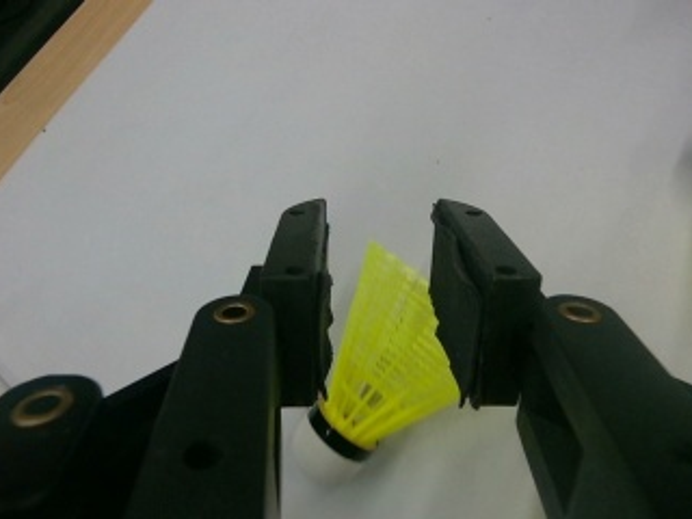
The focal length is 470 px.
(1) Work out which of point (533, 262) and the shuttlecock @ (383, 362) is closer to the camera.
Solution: The shuttlecock @ (383, 362)
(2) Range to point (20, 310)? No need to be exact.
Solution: 24 cm
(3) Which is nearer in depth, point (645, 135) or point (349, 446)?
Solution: Point (349, 446)
